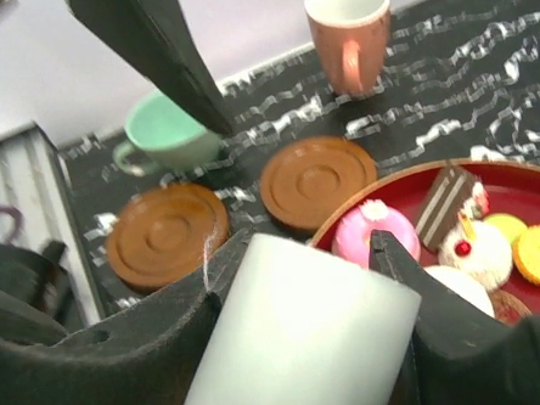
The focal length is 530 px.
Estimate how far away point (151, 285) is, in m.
0.435
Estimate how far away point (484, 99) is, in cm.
55.9
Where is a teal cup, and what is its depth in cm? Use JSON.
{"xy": [166, 152], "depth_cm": 47.3}
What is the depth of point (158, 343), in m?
0.070
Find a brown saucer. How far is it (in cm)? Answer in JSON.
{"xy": [173, 217], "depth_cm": 48.3}
